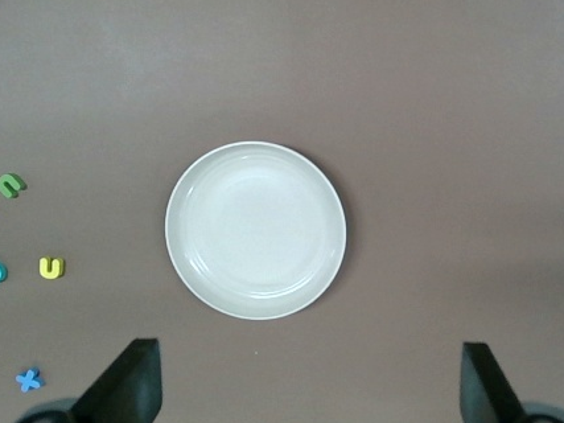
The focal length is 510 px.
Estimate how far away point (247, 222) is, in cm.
57.4
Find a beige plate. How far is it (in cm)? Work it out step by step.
Position in the image: (255, 229)
Edges: (165, 230), (346, 230)
Apparent size = 346 − 165 = 181 px
Real size ≈ 19.9 cm
Depth = focal length × real size / apparent size = 510 × 19.9 / 181 = 56.1 cm
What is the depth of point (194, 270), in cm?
57.7
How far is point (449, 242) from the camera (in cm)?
57.0
